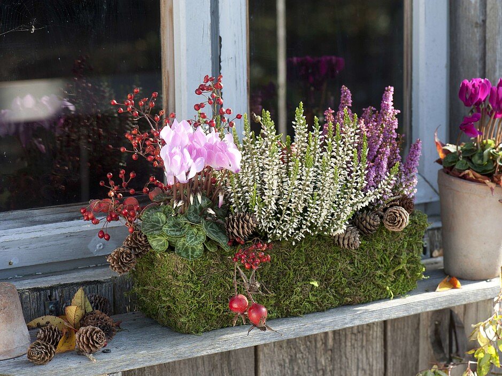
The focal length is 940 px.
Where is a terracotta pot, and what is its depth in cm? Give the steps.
Pixel: (475, 227)
Opposite edges: (468, 180), (482, 279)
Span in the image = sqrt((482 - 468)^2 + (279 - 180)^2) = 100 px
True span: about 13.8 cm
Depth = focal length * true span / span in the image = 940 * 13.8 / 100 = 129.7 cm
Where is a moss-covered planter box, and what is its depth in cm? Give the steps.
Pixel: (283, 277)
Opposite edges: (139, 298), (419, 258)
Span in the image = sqrt((419 - 139)^2 + (298 - 258)^2) = 283 px
True span: about 35.2 cm
Depth = focal length * true span / span in the image = 940 * 35.2 / 283 = 116.9 cm
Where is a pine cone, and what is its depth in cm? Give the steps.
Pixel: (100, 323)
Opposite edges: (86, 314), (116, 332)
Span in the image = sqrt((116 - 86)^2 + (332 - 314)^2) = 35 px
True span: about 4.1 cm
Depth = focal length * true span / span in the image = 940 * 4.1 / 35 = 110.1 cm
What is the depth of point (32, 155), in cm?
117.9
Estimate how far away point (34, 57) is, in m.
1.163
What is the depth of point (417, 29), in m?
1.433
